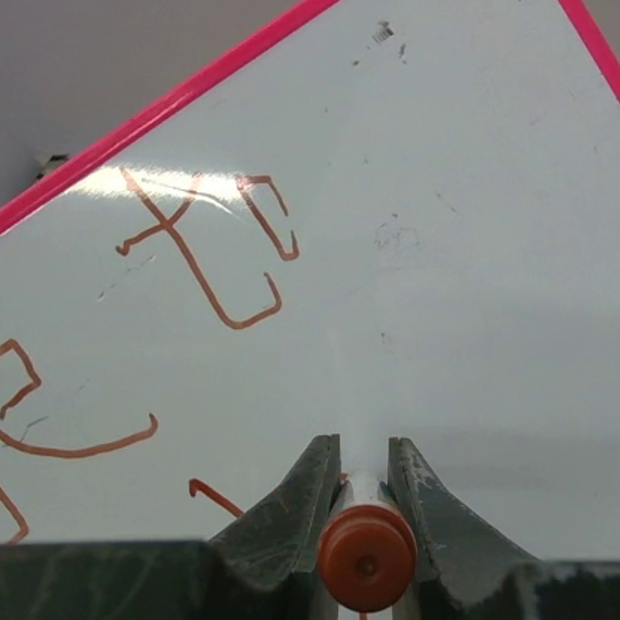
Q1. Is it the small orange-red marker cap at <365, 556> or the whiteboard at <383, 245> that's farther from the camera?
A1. whiteboard

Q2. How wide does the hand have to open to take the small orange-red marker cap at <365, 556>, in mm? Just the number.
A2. 13

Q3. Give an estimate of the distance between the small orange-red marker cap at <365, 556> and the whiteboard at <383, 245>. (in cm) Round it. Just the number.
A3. 9

